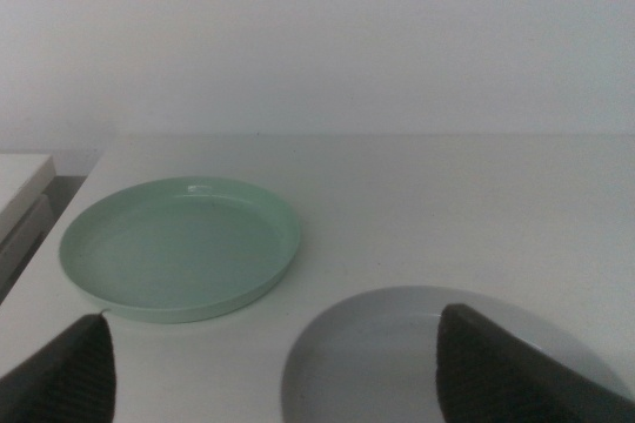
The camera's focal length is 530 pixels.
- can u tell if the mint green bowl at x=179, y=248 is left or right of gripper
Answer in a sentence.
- Relative to my fingers, the mint green bowl is on my left.
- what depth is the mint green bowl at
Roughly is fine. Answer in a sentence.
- Looking through the camera, the mint green bowl is about 0.44 meters away.
